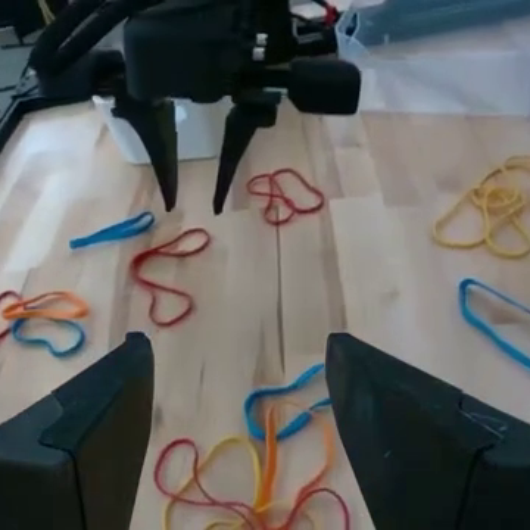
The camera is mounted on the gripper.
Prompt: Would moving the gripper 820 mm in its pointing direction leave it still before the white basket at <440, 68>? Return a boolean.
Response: false

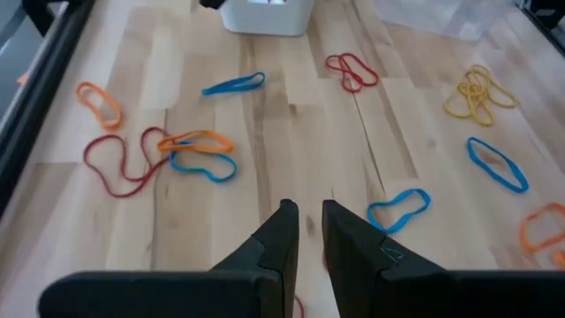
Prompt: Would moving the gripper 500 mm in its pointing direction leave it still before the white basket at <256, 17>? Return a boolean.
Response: false

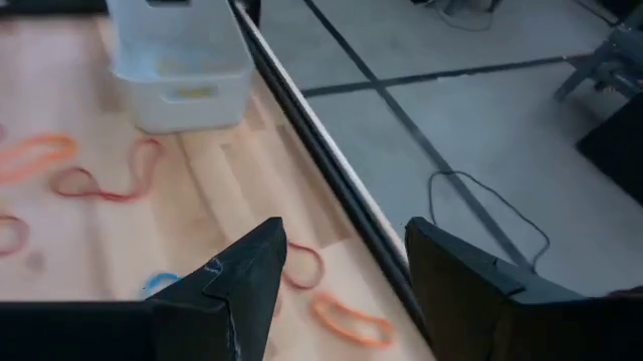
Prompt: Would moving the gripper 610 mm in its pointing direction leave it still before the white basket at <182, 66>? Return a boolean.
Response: false

